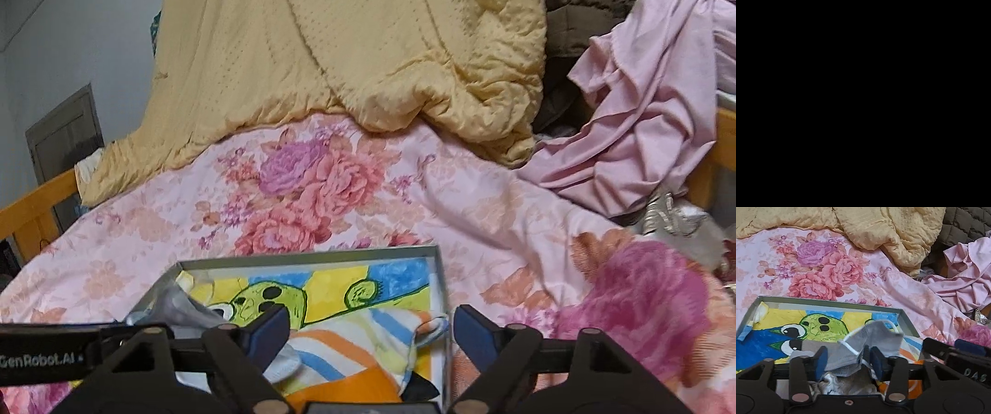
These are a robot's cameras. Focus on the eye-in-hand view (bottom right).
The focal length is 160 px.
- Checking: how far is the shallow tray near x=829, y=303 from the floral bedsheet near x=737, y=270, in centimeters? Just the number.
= 29.9
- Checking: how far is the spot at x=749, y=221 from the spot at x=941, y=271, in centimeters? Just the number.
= 84.6
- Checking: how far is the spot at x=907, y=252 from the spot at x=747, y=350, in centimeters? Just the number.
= 57.4
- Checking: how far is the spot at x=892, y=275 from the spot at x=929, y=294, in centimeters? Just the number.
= 13.2
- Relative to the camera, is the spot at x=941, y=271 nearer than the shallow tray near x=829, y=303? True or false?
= False.
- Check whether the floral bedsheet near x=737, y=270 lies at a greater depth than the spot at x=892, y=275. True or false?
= False.
